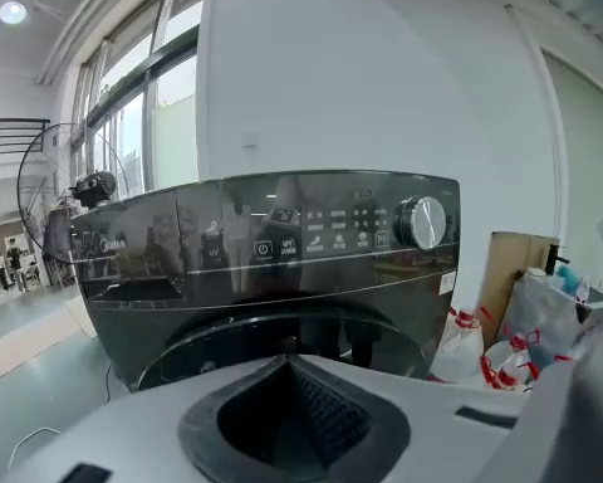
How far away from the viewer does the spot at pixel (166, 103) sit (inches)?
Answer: About 56.1 inches
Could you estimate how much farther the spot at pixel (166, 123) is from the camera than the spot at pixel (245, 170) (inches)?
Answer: About 15.6 inches
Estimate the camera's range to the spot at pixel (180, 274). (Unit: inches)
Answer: About 7.4 inches
